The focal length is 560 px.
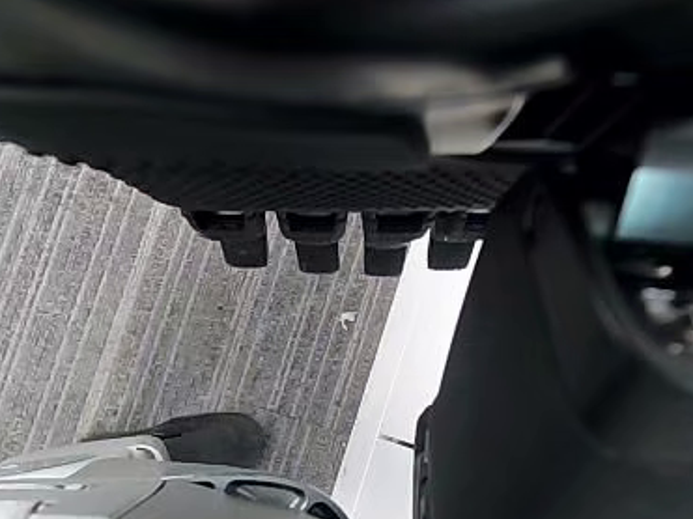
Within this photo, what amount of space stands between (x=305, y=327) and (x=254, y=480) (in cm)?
47.4

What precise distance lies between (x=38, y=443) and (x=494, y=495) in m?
0.571

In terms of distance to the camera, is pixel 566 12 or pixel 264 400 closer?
pixel 566 12

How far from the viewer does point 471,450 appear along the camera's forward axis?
0.069m

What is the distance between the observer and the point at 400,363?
1.789 ft

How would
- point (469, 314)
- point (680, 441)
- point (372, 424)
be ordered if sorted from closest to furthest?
point (680, 441) < point (469, 314) < point (372, 424)

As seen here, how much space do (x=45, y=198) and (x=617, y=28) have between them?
1.963ft

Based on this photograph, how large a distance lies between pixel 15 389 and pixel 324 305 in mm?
315

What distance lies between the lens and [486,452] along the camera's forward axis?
6.5 cm

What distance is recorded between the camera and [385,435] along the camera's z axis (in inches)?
20.21

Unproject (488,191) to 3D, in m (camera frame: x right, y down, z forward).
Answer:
(0.018, -0.008, 0.073)

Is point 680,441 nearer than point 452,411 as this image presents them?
Yes

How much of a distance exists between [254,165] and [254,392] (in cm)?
53.4

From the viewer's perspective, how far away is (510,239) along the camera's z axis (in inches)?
2.46

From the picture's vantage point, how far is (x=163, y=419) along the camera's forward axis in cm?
54.8

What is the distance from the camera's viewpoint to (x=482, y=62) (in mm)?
51

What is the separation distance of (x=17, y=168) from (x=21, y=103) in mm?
578

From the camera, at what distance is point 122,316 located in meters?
0.556

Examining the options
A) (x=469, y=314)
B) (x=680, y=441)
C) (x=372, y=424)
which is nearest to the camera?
(x=680, y=441)

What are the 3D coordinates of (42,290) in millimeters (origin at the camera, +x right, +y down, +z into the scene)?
(-295, 30, 541)

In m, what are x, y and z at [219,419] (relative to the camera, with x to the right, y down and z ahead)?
(-0.130, 0.161, 0.547)

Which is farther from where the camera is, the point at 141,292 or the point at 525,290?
the point at 141,292

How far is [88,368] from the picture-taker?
539 mm
